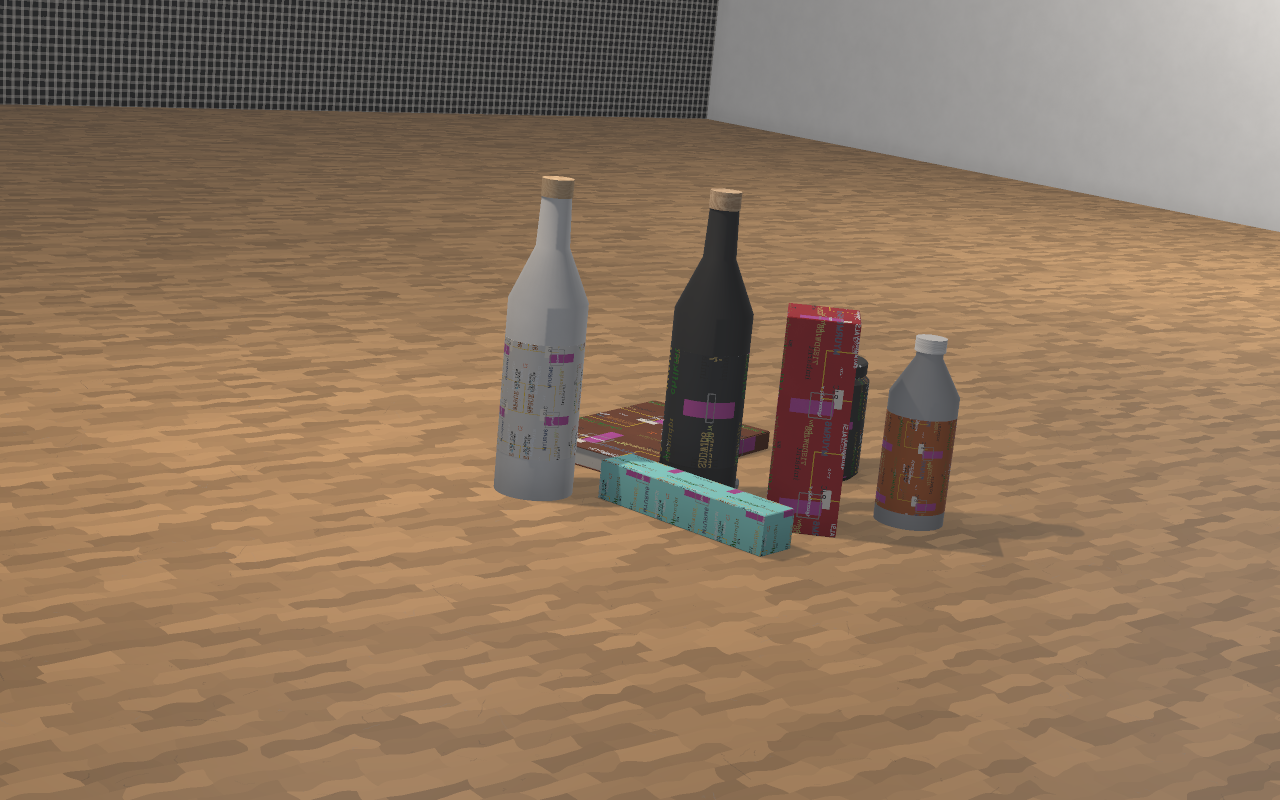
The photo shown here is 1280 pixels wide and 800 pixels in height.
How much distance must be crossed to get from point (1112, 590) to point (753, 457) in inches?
17.92

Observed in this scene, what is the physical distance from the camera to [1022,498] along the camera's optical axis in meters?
1.912

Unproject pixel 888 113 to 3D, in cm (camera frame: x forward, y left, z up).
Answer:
(533.0, -71.6, 82.5)

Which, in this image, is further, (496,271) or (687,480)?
(496,271)

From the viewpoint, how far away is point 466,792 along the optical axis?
1.143 metres

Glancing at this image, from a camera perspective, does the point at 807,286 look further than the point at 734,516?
Yes

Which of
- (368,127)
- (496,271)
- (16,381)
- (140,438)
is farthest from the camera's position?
(368,127)

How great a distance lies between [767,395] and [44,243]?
120.2cm

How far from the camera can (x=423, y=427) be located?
1.965 m

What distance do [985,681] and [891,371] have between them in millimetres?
1086

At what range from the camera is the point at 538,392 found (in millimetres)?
1721

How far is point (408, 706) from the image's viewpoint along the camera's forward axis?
1260mm

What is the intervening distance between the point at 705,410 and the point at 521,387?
0.575 ft

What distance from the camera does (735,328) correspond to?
5.690ft

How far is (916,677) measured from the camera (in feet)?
4.589

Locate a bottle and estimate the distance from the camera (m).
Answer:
(710, 355), 1.735 m

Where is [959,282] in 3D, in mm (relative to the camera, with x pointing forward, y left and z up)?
(3226, -557, 205)

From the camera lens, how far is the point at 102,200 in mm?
3231
